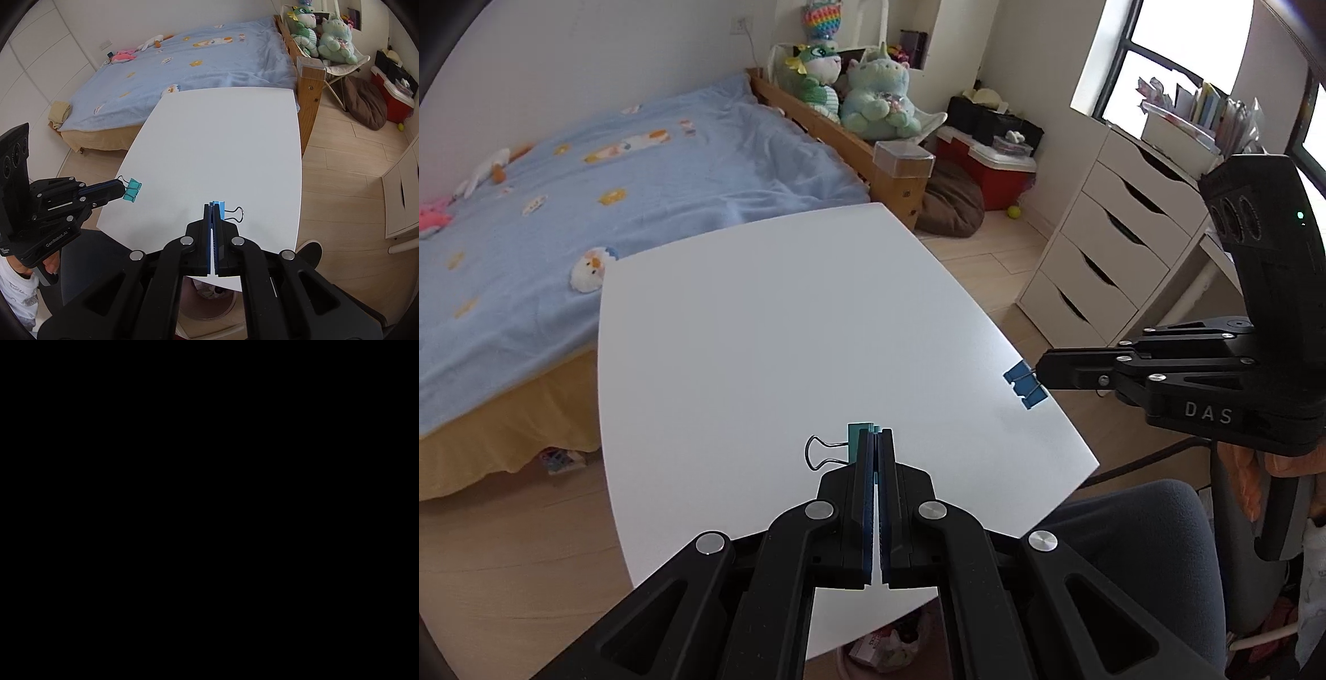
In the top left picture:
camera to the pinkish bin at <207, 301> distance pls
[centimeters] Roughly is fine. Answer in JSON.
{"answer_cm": 48}
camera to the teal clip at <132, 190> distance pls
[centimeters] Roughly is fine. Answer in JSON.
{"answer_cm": 17}
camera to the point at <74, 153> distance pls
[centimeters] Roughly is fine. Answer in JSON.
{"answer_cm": 142}
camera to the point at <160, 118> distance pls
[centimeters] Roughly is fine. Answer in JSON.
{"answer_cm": 36}
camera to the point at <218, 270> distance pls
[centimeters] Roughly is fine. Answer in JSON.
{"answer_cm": 7}
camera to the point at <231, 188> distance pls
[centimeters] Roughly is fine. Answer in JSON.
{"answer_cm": 23}
